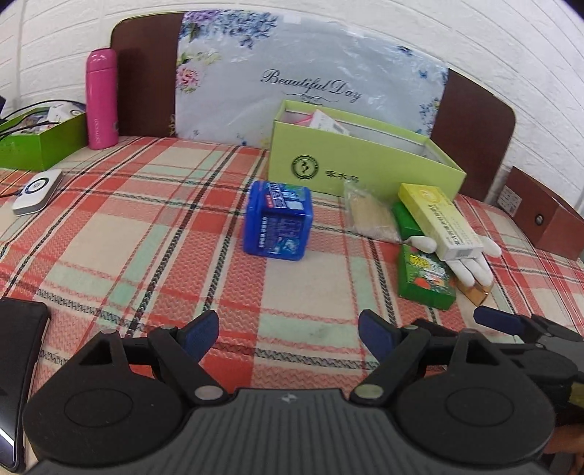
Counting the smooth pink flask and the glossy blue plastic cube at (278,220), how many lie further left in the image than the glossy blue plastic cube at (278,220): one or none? One
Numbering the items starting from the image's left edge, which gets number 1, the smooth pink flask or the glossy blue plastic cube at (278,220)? The smooth pink flask
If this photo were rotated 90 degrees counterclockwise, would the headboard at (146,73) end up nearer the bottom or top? Bottom
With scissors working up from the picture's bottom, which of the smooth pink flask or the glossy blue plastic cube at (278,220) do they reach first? The glossy blue plastic cube
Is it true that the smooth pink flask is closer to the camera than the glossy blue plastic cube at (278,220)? No
